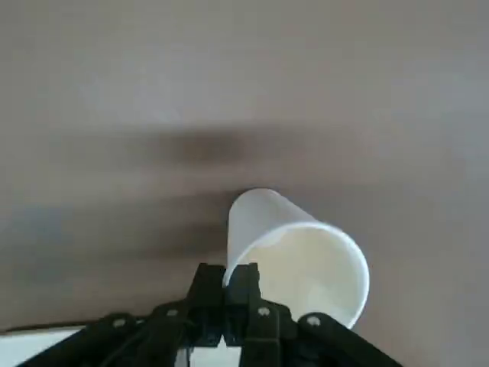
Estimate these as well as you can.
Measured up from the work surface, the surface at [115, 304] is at 0 cm.
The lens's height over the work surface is 25 cm.
